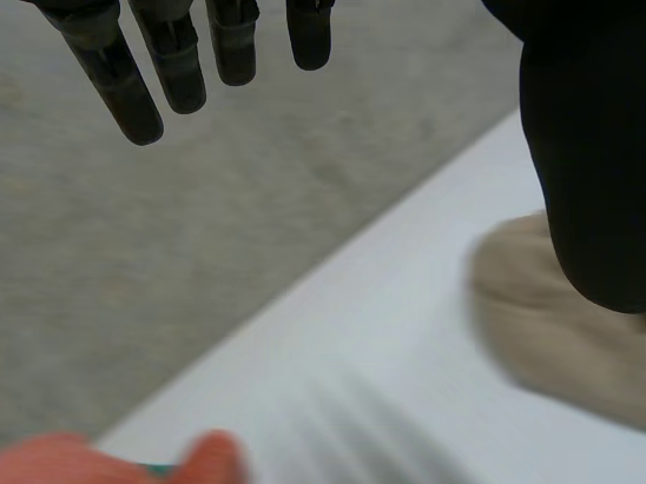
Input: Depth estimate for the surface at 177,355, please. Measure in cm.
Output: Approximately 65.9 cm.
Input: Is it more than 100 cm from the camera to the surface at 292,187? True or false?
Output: false
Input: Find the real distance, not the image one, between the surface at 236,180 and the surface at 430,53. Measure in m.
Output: 0.373 m or so.
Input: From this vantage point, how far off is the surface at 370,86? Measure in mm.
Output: The camera is 707 mm from the surface at 370,86.
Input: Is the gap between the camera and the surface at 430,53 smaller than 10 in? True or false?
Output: false
